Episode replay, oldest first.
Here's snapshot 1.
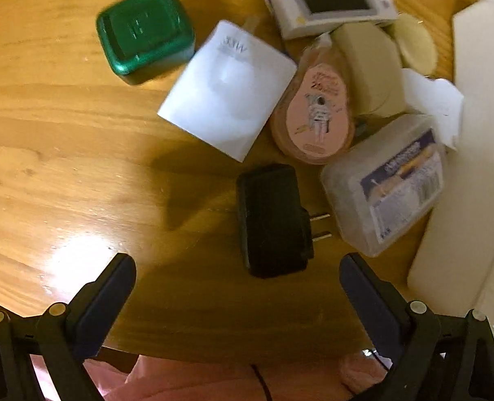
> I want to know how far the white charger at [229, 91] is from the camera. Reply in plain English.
It's roughly 10.2 cm from the lens.
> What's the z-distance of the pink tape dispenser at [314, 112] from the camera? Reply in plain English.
12.0 cm or so.
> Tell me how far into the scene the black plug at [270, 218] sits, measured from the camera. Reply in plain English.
12.7 cm, roughly.
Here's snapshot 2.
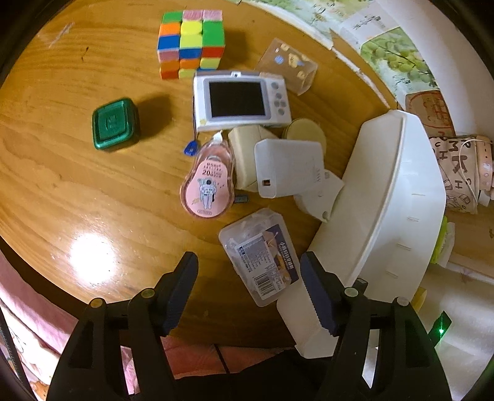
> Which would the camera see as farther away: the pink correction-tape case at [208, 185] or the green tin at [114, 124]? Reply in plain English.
That would be the pink correction-tape case.
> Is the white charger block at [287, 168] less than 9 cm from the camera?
No
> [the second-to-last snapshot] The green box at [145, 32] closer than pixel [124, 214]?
Yes
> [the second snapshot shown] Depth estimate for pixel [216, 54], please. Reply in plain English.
It's roughly 11.7 cm from the lens.
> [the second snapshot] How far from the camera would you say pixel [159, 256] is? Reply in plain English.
It's about 17.0 cm away.
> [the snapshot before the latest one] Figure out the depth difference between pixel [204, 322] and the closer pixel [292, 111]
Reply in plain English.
Around 3.9 cm, I think.
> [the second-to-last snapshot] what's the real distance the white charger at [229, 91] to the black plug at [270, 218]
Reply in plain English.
Best guess: 6.5 cm.
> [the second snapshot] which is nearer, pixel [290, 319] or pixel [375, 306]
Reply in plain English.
That's pixel [375, 306].
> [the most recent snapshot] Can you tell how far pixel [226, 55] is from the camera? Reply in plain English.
It's 15.7 cm away.
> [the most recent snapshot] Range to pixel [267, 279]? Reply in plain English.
Roughly 16.8 cm from the viewpoint.
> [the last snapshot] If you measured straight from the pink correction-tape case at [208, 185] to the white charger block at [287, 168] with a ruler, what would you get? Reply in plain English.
It comes to 6.6 cm.
